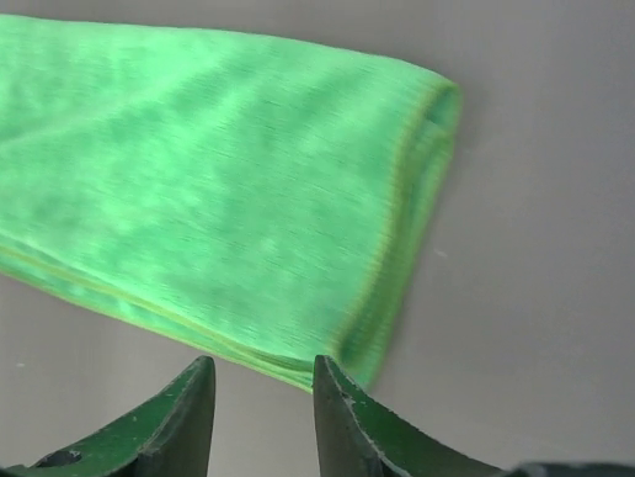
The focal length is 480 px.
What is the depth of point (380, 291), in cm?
20.6
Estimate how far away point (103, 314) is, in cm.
28.5
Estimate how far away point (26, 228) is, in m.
0.28
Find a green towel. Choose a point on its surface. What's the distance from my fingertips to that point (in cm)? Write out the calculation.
Where the fingertips would meet: pixel (263, 365), depth ≈ 14.9 cm
Green towel: pixel (219, 190), depth ≈ 23.9 cm
Ahead = object depth − fingertip depth = 23.9 − 14.9 = 9.0 cm
Right of the fingertips ≈ -2.4 cm
Down from the fingertips ≈ -7.4 cm
Straight-line distance = √(ahead² + right² + down²) = √(9.0² + (-2.4)² + (-7.4)²) = 11.9 cm
